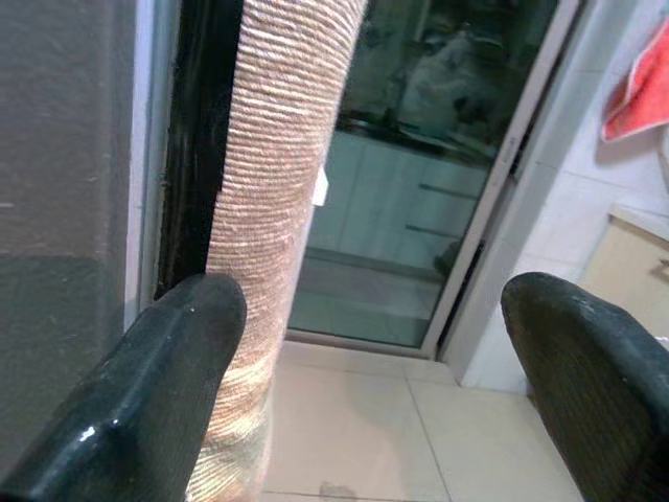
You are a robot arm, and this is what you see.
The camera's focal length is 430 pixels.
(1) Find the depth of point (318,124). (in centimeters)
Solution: around 10.0 centimeters
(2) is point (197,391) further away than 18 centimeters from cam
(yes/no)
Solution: no
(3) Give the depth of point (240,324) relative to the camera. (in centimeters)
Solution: around 9.4 centimeters
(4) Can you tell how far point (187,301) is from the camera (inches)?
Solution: around 3.1 inches
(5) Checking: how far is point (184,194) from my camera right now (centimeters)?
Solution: around 9.2 centimeters
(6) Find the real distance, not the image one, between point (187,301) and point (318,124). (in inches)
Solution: around 2.0 inches
